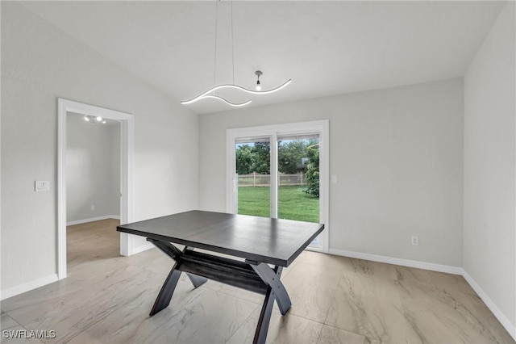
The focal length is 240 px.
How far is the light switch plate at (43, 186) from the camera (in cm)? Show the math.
Endpoints: (34, 186), (49, 186)
True span ≈ 17.0 cm
Span in pixels = 49 − 34 = 15 px
Depth = focal length × true span ÷ span in pixels = 240 × 17.0 ÷ 15 = 272.0 cm
